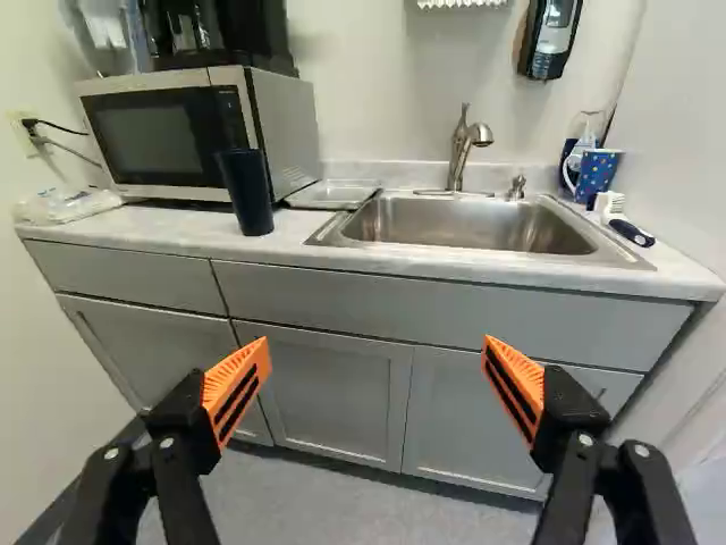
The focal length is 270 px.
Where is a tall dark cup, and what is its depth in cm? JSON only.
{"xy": [246, 192], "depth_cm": 54.6}
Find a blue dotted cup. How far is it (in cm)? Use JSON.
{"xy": [596, 173], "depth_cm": 72.5}
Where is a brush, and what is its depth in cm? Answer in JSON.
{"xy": [623, 226], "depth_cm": 56.4}
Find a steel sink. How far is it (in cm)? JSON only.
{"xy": [472, 226], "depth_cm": 88.6}
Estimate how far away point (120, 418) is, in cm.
101.4
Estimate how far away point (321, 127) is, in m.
0.984
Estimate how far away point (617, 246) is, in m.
0.517
